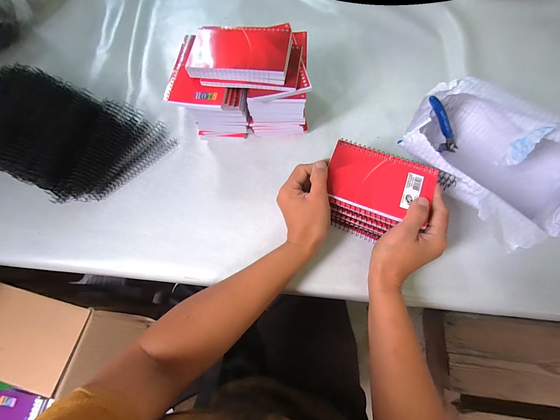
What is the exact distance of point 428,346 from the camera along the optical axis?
0.98 m

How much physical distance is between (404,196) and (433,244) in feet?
0.21

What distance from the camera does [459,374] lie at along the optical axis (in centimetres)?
83.7

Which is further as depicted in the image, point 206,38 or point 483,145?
point 483,145

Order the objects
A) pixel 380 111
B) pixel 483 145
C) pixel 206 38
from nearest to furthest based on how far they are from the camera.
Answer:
pixel 206 38 → pixel 483 145 → pixel 380 111

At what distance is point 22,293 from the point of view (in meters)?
0.48

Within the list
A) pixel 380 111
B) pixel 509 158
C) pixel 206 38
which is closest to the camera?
pixel 509 158

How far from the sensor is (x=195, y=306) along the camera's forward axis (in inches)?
10.97

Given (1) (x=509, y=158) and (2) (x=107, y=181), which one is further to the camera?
(2) (x=107, y=181)

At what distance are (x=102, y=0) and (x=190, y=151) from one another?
18.80 inches

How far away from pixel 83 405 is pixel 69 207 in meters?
0.32

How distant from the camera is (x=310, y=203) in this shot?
29.6 centimetres

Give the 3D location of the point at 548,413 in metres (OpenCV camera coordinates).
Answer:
(1.127, 0.855, 1.044)

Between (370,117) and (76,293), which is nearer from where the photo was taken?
(370,117)

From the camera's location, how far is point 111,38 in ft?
1.71

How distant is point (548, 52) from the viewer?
1.489 feet

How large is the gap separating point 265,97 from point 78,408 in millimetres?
360

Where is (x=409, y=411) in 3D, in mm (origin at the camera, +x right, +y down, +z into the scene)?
(127, 198, 244)

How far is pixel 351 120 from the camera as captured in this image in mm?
431

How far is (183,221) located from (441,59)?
52.7 cm

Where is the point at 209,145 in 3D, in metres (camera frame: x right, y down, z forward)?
(-0.119, -0.109, 0.422)

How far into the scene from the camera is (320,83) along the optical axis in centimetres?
46.0

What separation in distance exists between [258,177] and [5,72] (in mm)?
449
